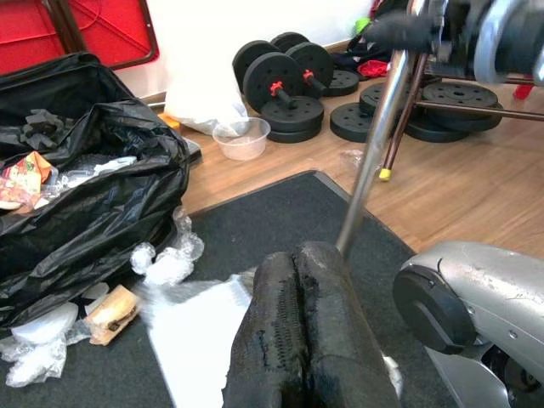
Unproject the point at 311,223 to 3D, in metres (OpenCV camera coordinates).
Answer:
(0.082, 0.045, 0.803)

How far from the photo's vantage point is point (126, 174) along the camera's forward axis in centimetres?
62.9

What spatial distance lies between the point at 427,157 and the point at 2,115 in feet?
3.471

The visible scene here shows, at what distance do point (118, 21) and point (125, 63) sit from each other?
0.387 ft

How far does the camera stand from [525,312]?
27.3 cm

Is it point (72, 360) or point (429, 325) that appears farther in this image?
point (72, 360)

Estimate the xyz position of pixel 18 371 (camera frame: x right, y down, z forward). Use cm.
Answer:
(-39.9, 25.7, 53.4)

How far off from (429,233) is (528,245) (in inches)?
7.99

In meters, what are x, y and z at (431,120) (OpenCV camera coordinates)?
(0.462, -0.251, 1.024)

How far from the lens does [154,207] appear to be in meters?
0.664

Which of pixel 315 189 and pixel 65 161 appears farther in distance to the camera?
pixel 315 189

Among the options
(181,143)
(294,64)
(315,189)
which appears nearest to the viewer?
(181,143)

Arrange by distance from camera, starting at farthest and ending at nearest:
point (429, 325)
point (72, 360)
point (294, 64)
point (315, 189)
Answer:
point (294, 64) → point (315, 189) → point (72, 360) → point (429, 325)

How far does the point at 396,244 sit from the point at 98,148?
71.1 centimetres

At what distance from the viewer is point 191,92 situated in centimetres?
109.4

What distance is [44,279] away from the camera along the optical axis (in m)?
0.572

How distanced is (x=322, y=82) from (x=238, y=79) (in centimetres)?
30.2

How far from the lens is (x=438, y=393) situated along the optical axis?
524 mm

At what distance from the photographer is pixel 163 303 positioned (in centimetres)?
63.2

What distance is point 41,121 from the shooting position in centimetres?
72.4

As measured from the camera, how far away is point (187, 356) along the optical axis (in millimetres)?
562

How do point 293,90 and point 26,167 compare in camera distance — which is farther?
point 293,90

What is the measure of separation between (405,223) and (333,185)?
0.665 feet
